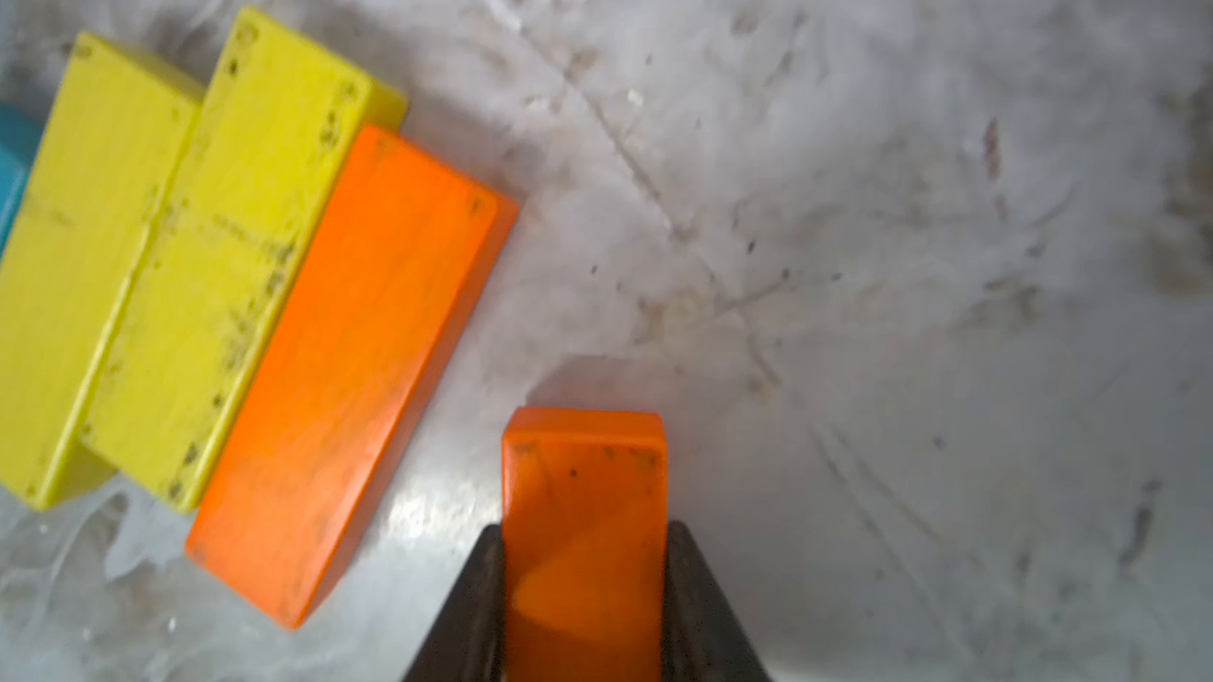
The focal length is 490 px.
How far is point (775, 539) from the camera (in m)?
0.09
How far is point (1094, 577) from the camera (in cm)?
8.7
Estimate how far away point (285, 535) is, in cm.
9.4
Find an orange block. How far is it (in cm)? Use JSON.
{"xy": [415, 226], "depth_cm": 8.6}
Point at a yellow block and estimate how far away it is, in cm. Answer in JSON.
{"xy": [289, 100], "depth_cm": 8.8}
